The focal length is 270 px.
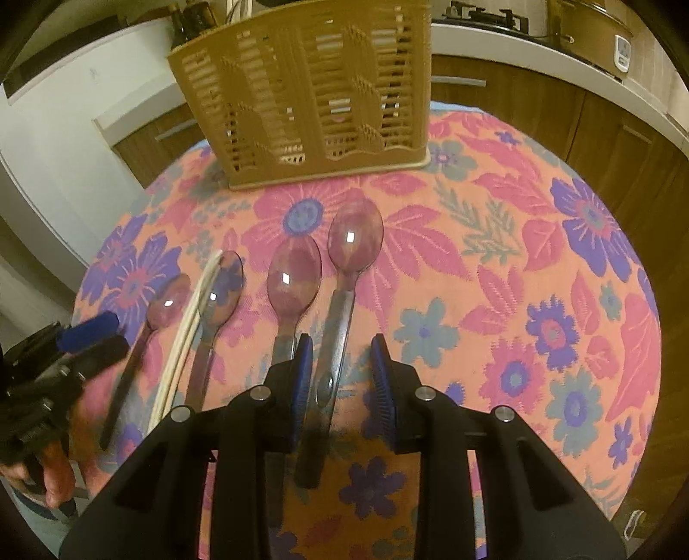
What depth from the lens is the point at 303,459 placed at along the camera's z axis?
108 mm

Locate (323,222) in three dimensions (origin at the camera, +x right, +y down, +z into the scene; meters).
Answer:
(-0.014, -0.041, 0.184)

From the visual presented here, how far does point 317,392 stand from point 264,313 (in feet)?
0.189

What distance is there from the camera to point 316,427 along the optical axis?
0.381 feet

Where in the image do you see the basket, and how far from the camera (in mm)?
(310, 99), 150 mm

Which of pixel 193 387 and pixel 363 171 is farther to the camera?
pixel 363 171

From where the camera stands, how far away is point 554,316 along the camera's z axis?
122 millimetres

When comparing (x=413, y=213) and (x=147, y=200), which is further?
(x=147, y=200)

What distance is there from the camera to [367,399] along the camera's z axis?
0.396 feet

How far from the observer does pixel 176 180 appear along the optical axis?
26.5 centimetres

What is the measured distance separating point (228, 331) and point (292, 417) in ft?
0.320

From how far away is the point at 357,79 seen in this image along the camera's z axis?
0.137m

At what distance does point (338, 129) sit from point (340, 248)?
9.3 cm

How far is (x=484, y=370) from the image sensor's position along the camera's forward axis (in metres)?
0.117

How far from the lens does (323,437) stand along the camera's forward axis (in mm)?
113

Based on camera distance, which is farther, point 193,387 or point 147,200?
point 147,200

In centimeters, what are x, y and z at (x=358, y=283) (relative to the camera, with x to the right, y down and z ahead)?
(0.9, 0.2, 15.5)

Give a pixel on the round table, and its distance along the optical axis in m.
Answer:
(538,241), 0.150 m

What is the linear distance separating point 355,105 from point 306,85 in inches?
1.47
